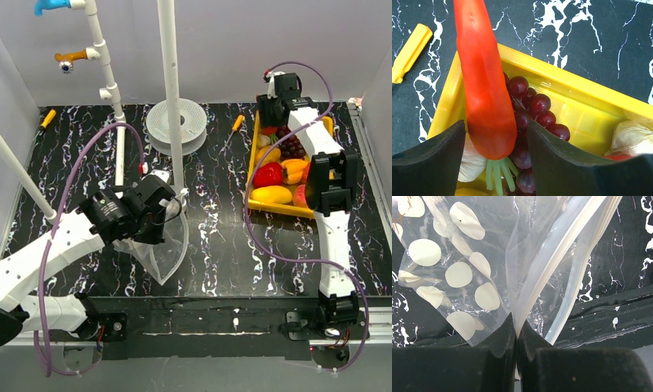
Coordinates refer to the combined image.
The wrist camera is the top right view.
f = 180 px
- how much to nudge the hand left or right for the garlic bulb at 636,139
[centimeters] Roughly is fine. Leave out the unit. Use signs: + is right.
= 14
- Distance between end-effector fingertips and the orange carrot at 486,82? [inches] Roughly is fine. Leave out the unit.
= 2
